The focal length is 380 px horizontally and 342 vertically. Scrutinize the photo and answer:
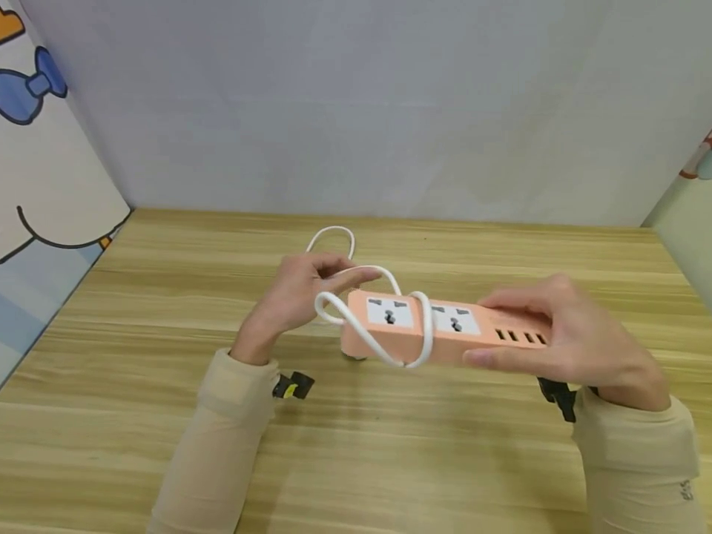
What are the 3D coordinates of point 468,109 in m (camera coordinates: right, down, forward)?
(0.180, -0.281, 0.616)

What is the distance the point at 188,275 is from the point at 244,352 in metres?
0.343

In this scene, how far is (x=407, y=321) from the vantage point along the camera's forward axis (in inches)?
10.82

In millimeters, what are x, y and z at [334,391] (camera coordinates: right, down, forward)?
(-29, 183, 501)

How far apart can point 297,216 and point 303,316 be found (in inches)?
17.46

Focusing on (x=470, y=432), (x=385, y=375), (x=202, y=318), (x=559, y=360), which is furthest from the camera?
(x=202, y=318)

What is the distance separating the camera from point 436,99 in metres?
0.609

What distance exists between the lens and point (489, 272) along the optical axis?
0.614 metres

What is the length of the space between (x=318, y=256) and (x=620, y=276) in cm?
51.8

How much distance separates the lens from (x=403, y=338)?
0.262 meters

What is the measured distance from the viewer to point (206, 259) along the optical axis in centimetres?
65.9

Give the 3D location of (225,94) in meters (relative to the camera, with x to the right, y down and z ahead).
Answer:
(-0.216, -0.316, 0.617)

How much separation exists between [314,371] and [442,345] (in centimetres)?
29.6

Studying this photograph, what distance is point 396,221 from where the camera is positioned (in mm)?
753

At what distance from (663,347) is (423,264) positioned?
35.9 cm

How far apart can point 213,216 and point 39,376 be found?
0.402 meters

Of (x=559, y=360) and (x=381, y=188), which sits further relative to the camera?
(x=381, y=188)

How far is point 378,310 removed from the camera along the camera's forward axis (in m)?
0.281

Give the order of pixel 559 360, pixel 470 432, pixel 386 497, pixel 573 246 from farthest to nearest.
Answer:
pixel 573 246
pixel 470 432
pixel 386 497
pixel 559 360

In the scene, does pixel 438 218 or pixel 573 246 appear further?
pixel 438 218

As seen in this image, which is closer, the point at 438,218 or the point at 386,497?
the point at 386,497

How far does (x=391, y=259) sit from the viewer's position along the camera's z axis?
26.30 inches

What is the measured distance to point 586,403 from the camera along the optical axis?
0.315m
